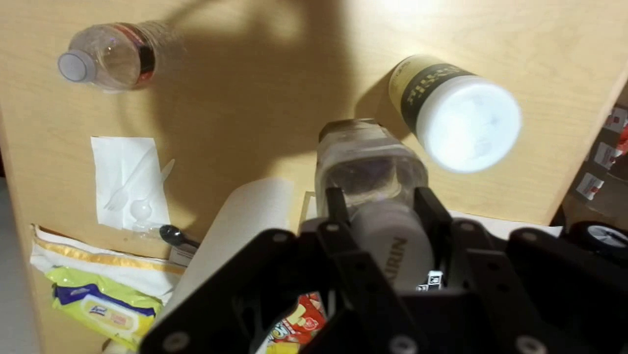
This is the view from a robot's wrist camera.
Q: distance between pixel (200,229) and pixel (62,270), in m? about 0.245 metres
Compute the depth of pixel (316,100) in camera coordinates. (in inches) about 20.4 inches
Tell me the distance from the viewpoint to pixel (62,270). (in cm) about 61.6 centimetres
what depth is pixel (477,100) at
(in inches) about 11.9 inches
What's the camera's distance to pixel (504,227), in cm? about 59.8 centimetres
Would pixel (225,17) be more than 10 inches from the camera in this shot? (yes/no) yes
